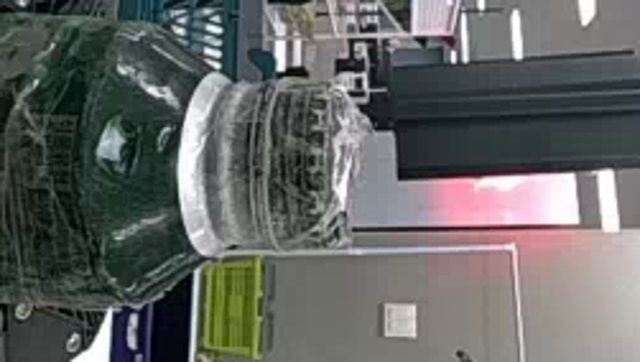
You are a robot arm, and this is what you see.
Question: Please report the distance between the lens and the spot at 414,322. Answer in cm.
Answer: Close to 214.8 centimeters.

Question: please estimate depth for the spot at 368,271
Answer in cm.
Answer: The depth is 221.0 centimeters.

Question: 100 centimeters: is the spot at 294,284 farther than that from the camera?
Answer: yes

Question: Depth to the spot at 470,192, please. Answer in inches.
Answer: The depth is 87.8 inches.

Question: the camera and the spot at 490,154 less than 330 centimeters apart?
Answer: yes

